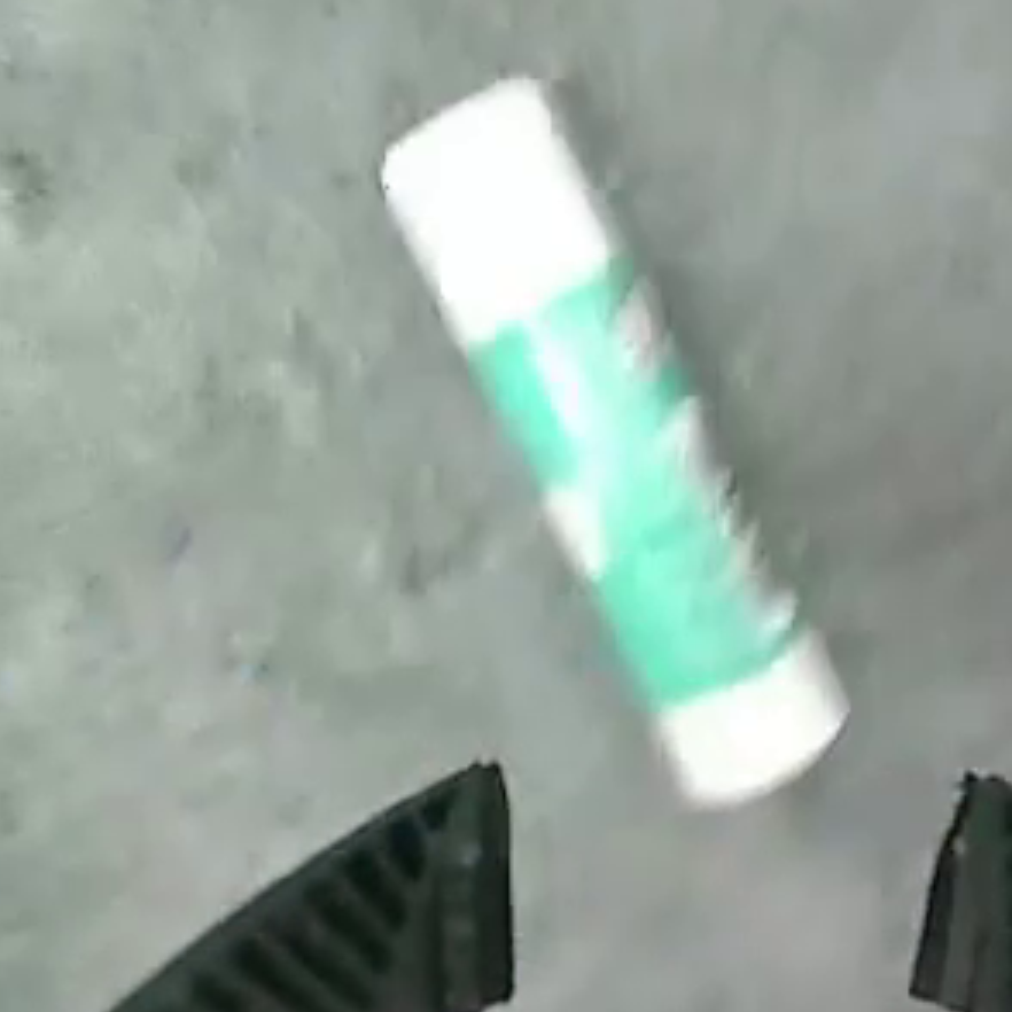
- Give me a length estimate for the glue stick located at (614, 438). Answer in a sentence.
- It's about 3.4 inches long.
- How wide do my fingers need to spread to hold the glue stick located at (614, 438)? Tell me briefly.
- Around 0.8 inches across.
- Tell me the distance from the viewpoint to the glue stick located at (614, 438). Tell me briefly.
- 6.9 inches or so.
